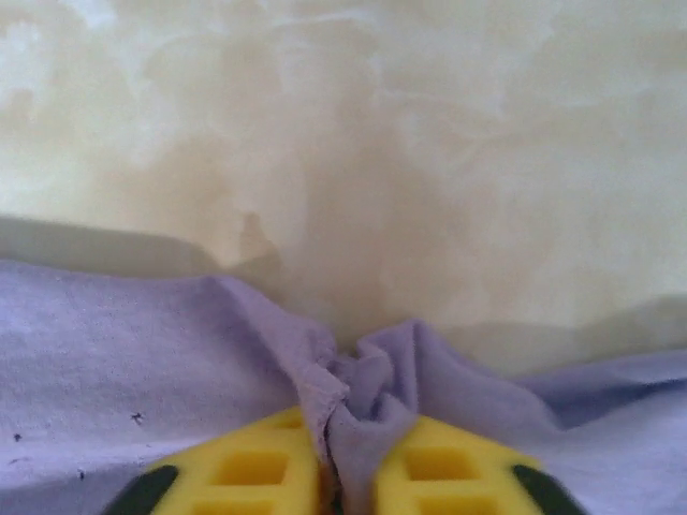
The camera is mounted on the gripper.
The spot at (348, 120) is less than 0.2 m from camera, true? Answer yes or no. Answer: yes
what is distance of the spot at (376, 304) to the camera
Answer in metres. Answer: 0.093 m
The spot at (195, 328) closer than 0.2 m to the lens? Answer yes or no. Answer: yes
